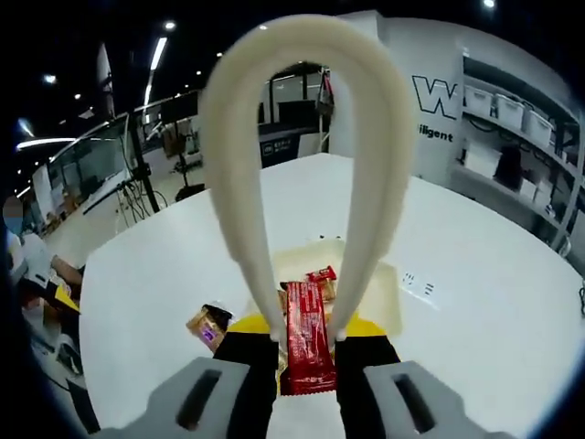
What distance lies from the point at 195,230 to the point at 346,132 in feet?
7.417

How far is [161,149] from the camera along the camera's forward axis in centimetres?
301.7

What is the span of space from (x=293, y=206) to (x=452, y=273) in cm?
40.8

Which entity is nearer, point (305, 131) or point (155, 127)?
point (305, 131)

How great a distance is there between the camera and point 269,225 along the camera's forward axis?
43.0 cm

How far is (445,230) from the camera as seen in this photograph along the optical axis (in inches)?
15.79

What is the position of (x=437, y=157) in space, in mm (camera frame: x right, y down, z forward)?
(1609, -848, 1786)

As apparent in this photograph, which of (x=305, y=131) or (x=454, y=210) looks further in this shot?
(x=305, y=131)

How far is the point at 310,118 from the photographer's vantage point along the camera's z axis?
238.4 centimetres

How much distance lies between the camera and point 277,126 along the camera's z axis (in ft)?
7.921

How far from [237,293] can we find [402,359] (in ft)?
0.847

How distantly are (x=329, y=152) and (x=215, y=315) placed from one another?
2.583m

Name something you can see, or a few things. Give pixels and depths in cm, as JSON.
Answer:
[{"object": "red snack bar", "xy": [307, 346], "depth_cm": 9.7}, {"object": "cream container", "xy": [391, 294], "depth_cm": 24.3}]

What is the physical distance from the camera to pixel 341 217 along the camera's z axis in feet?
1.485

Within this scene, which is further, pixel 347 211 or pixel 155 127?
pixel 155 127

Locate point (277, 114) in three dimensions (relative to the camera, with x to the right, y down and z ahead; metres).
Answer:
(-0.518, -2.307, 3.401)

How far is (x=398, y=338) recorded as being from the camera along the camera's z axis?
0.671 ft

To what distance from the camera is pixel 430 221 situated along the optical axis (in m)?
0.433
